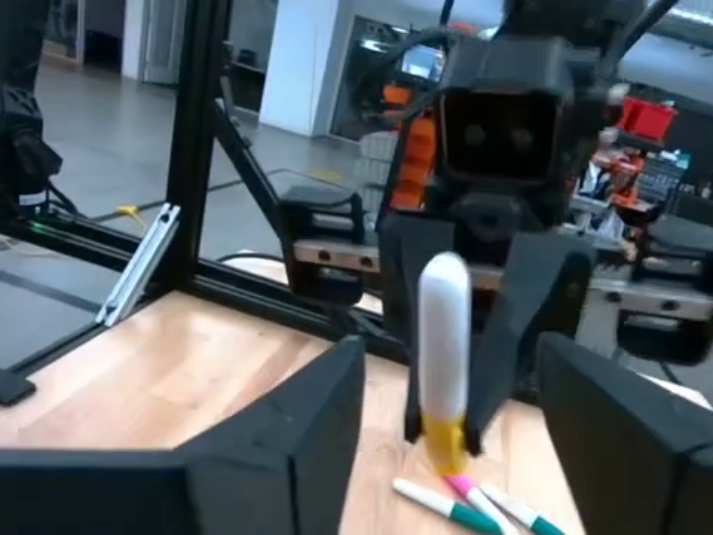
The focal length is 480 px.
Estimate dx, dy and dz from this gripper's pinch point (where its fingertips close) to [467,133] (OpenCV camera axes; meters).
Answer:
(0.022, -0.071, 0.074)

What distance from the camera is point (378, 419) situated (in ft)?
1.53

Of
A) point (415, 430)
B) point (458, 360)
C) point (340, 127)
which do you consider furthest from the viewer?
point (340, 127)

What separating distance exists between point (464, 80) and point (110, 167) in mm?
3798

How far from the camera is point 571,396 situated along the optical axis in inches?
3.27

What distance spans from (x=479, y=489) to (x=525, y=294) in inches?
12.07

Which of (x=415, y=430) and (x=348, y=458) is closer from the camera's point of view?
(x=348, y=458)

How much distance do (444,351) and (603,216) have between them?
6.830ft

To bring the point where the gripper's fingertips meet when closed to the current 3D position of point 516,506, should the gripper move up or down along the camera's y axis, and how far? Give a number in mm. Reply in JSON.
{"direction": "down", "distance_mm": 184}

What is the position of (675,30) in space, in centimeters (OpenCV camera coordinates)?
(276.6, -206.1, 390.3)

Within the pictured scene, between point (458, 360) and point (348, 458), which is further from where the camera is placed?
point (458, 360)

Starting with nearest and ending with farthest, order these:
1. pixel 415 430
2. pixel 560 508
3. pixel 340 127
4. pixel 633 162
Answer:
pixel 415 430 < pixel 560 508 < pixel 633 162 < pixel 340 127

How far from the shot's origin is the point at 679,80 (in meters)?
3.96

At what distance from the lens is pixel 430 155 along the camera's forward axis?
234.7 cm

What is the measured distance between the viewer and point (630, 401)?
0.07 meters

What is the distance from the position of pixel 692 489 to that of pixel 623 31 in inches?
8.41

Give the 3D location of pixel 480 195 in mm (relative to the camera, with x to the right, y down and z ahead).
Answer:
(52, -30, 198)

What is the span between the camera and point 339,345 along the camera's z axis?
0.10 m

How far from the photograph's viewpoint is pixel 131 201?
302.3 centimetres

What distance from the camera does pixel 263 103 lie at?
522.1 centimetres

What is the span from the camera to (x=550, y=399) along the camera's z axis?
3.62 inches

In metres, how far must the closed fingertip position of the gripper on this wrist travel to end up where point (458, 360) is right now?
0.01

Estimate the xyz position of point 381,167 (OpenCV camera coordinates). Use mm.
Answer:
(137, -534, 2564)

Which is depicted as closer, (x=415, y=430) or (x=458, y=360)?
(x=458, y=360)

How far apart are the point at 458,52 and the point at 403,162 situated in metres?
2.28

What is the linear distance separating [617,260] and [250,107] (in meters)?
5.58

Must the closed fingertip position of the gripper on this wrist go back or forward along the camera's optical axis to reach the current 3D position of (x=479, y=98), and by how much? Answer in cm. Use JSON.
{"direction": "forward", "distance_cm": 6.3}
